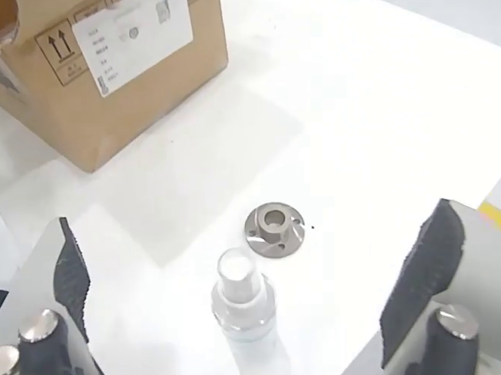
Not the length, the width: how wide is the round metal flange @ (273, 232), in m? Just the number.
0.056
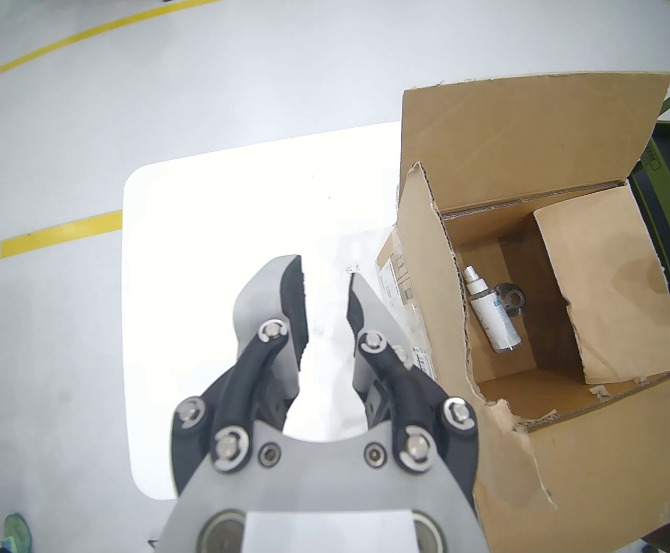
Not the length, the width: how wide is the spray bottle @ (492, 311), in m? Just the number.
0.039
